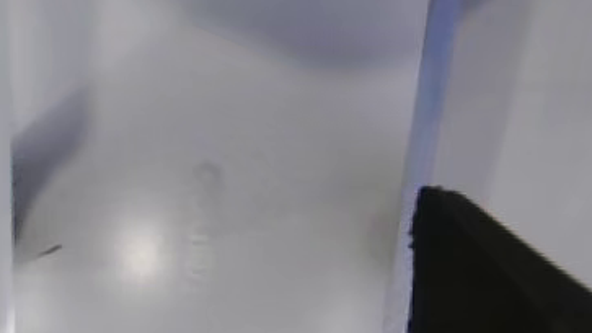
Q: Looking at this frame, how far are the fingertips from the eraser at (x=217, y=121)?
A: 19 mm
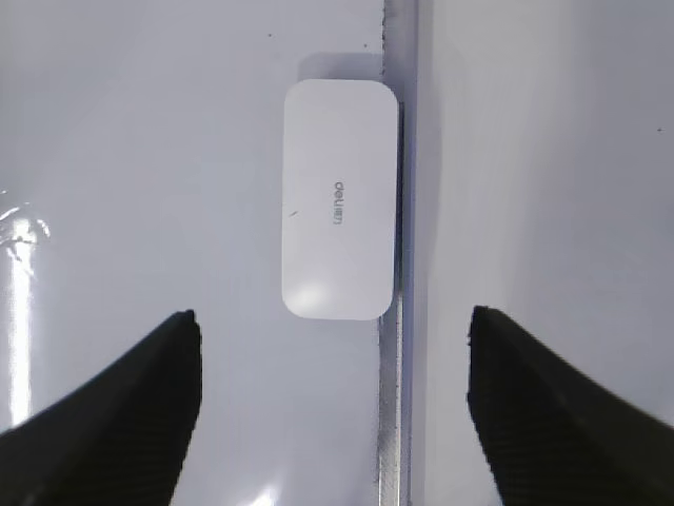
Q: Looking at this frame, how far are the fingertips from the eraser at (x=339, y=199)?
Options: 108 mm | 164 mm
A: 164 mm
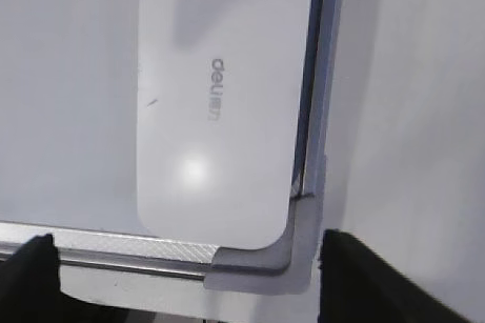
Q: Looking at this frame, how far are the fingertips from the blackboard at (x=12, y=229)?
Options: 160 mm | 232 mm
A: 160 mm
